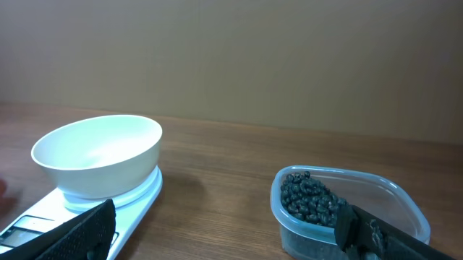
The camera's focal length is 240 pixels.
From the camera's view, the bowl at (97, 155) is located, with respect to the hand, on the left.
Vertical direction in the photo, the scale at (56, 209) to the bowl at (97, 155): up.
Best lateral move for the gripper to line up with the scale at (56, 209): left.
